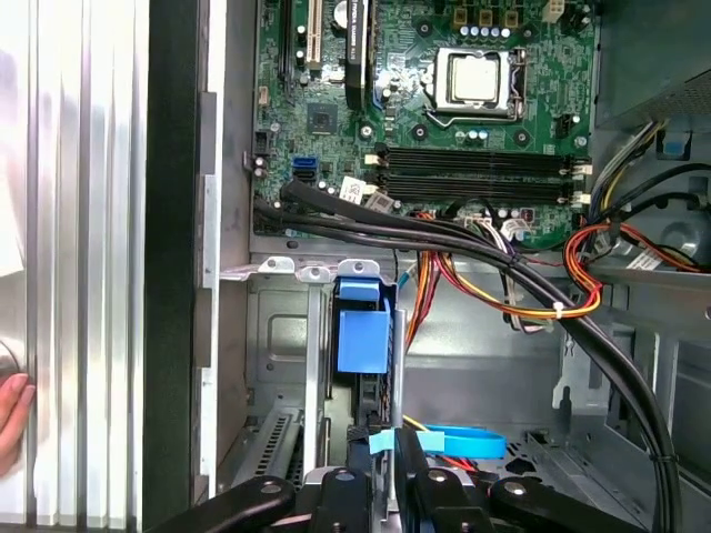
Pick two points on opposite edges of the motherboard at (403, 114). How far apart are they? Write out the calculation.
Real span ≈ 24.4 cm
Opposite edges: (255, 107), (589, 125)
Span in pixels = √((589 - 255)² + (125 - 107)²) = 334 px
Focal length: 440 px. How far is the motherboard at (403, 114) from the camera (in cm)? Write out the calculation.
Distance from the camera = focal length × real span / span in pixels = 440 × 24.4 / 334 = 32.1 cm
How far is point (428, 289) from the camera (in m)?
0.271
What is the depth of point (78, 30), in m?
0.328
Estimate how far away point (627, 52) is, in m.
0.293
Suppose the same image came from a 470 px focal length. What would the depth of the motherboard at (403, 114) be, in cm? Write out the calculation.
Distance from the camera = focal length × real span / span in pixels = 470 × 24.4 / 334 = 34.3 cm
